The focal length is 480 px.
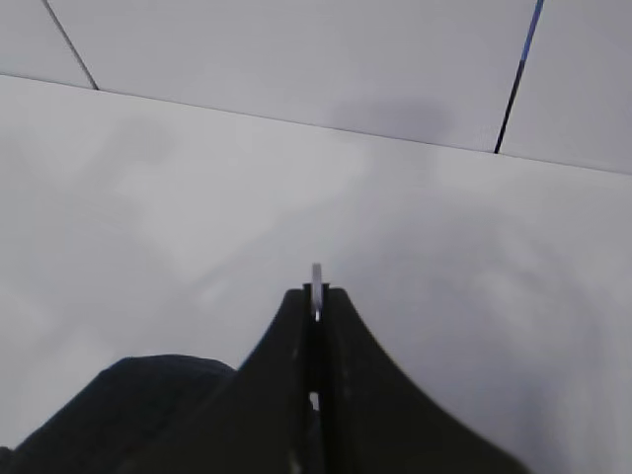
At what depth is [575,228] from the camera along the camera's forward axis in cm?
34.7

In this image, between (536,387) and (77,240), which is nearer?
(536,387)

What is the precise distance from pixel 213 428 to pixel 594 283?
32.3 cm

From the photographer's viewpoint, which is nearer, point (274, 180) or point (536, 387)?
point (536, 387)

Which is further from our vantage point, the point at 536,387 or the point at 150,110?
the point at 150,110

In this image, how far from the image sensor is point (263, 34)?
0.366 meters

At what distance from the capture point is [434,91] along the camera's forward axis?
35.7 centimetres

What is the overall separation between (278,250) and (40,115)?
0.979ft

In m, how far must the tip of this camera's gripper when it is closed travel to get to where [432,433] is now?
0.059

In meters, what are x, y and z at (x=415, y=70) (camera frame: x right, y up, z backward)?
(0.069, 0.106, -0.347)

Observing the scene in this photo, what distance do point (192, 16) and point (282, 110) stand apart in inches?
4.10

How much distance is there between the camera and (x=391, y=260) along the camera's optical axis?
35.0 centimetres

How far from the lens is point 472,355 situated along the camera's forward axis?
0.305m

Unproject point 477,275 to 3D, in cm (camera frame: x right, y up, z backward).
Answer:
(11.0, -3.9, -33.6)

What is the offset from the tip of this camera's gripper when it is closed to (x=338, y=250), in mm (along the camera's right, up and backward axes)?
(16, 2, -238)

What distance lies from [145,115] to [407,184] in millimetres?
259

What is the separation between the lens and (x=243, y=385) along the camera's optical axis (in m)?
0.078

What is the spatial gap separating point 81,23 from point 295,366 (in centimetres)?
44.2

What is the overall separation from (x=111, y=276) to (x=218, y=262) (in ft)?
0.269

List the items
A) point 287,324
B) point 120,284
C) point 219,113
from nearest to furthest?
point 287,324
point 120,284
point 219,113

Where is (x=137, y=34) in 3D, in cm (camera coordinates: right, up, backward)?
(-15.2, 15.6, -41.2)

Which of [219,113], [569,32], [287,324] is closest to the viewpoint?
[287,324]

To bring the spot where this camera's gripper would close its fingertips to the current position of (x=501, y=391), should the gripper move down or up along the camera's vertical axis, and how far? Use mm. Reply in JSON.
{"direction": "down", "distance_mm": 78}

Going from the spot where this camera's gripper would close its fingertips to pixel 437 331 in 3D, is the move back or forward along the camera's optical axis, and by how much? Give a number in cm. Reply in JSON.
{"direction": "forward", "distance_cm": 19.6}

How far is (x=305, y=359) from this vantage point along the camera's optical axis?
0.296ft

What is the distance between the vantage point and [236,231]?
0.379 meters

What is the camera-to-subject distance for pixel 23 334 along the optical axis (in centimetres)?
34.9
